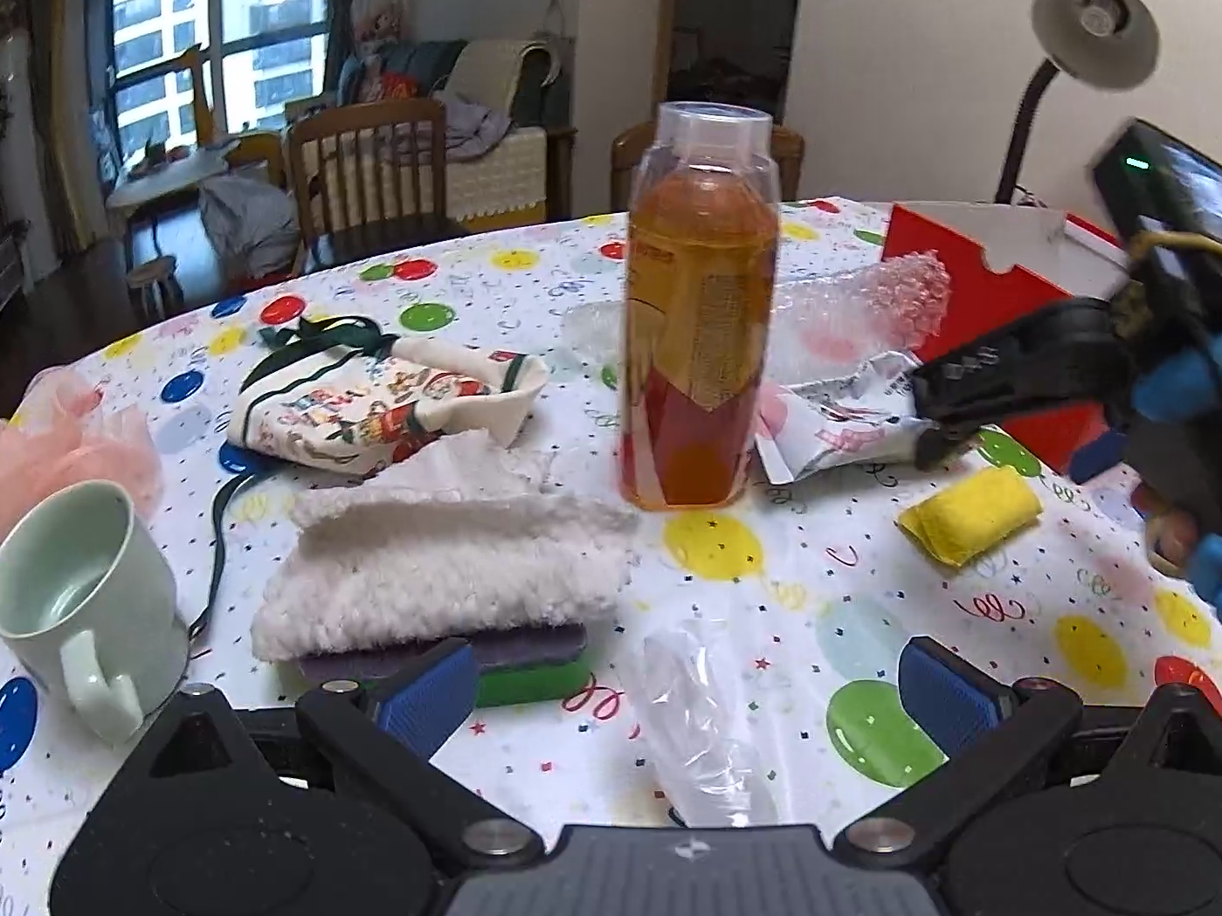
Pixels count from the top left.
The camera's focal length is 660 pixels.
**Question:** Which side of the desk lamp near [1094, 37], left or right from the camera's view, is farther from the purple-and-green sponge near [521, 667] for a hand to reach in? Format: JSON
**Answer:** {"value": "right"}

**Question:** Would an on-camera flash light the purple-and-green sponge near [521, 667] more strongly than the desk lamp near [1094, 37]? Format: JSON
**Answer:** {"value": "yes"}

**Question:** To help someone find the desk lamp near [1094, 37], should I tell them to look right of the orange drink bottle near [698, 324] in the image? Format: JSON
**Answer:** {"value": "yes"}

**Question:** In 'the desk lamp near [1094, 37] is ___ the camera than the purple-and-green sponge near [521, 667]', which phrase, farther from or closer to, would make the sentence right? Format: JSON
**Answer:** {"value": "farther from"}

